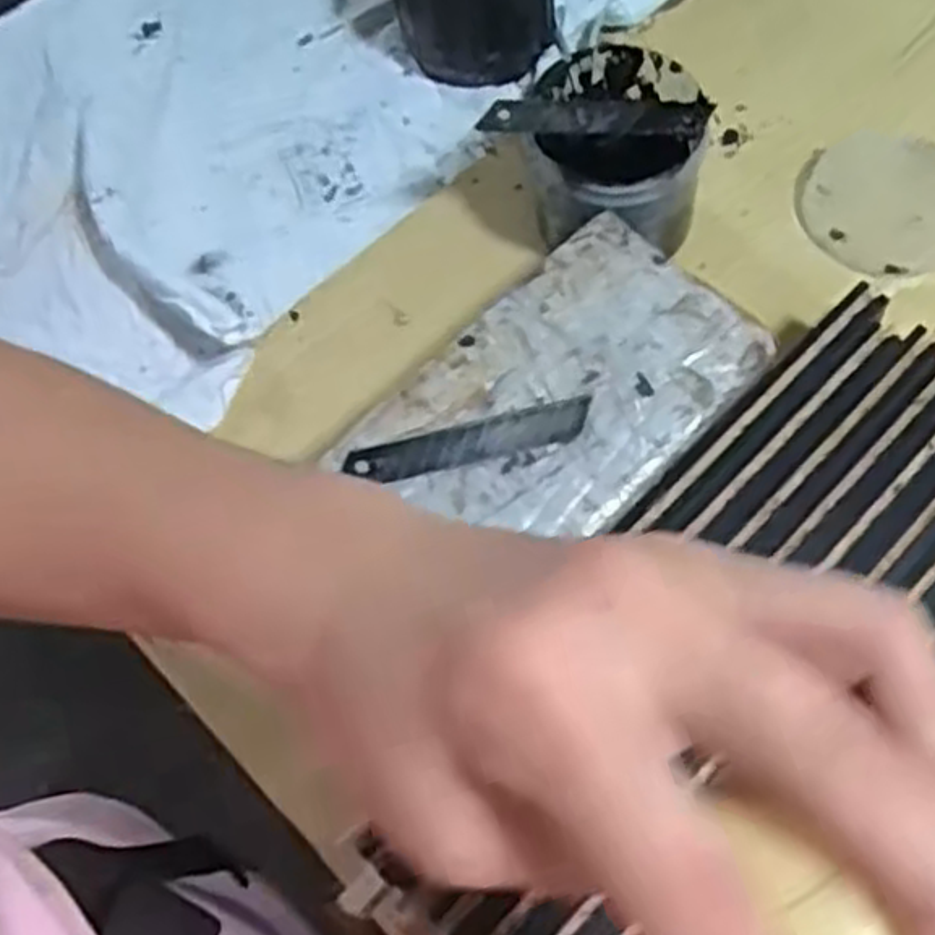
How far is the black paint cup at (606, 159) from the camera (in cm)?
52.2
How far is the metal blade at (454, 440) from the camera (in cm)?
43.4
